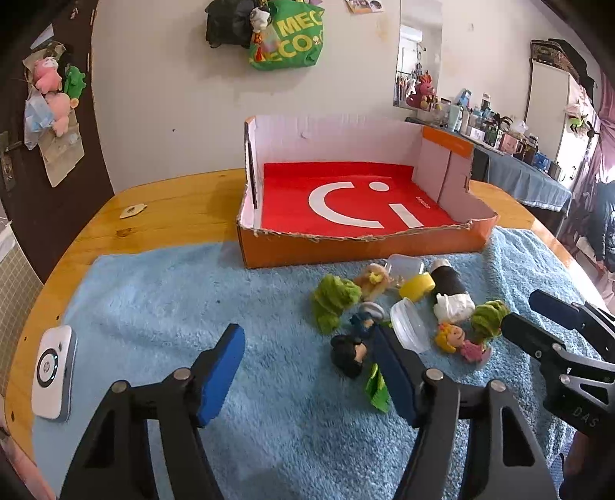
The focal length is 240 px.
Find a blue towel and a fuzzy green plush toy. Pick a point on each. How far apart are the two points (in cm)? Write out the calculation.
Blue towel: at (295, 429), depth ≈ 11.1 cm
Fuzzy green plush toy: at (336, 294), depth ≈ 15.3 cm
Offset in the image plane ≈ 7.9 cm
Depth offset = 15.3 - 11.1 = 4.2 cm
Distance = √(offset in the image plane² + depth offset²) = √(7.9² + 4.2²) = 8.9 cm
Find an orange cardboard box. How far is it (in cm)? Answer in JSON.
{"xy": [436, 159], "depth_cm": 29.7}
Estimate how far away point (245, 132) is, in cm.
20.3
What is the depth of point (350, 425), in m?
0.113
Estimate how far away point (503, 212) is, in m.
0.343
